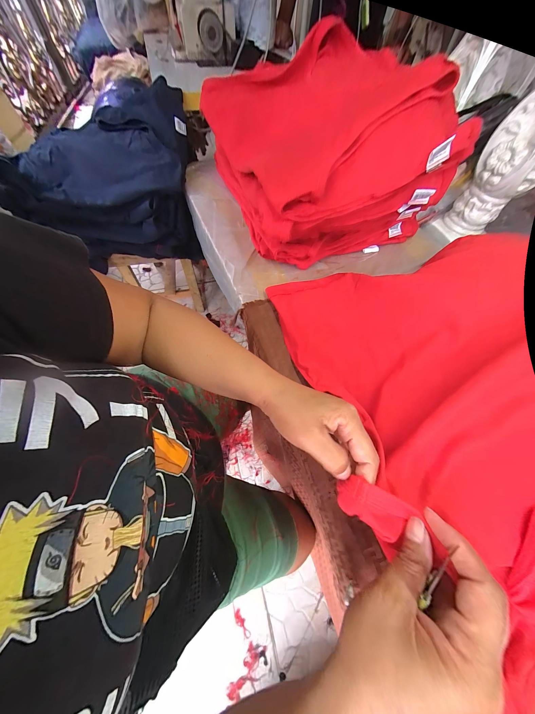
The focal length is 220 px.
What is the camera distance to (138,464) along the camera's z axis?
181 millimetres

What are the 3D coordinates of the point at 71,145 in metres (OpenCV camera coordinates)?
(-0.533, -0.576, 0.613)

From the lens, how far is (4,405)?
125 mm

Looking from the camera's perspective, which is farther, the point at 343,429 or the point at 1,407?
the point at 343,429

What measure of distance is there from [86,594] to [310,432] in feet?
0.53

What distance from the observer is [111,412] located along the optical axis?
171mm

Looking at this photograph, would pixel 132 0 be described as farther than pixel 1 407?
Yes

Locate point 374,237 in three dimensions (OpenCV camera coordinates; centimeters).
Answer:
(23.1, -25.9, 48.7)

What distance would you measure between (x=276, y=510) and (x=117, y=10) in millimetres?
1694

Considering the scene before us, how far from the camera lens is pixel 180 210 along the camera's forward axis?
0.62 metres

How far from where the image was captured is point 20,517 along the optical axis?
0.12 metres

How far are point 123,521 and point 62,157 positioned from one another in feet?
2.98

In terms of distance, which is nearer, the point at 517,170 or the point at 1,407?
the point at 1,407

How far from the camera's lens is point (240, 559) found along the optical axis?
0.35m

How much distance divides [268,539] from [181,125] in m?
1.02

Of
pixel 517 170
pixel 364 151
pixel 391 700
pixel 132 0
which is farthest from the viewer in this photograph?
pixel 132 0

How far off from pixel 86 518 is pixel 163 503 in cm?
9.2

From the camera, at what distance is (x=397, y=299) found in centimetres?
34.9

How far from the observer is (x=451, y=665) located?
11.1cm

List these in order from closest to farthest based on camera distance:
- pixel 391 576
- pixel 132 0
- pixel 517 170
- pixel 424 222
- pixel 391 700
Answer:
pixel 391 700
pixel 391 576
pixel 517 170
pixel 424 222
pixel 132 0

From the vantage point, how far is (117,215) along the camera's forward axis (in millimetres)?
627

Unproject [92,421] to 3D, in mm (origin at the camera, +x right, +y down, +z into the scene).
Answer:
(-121, 45, 155)

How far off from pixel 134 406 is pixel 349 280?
1.296 feet
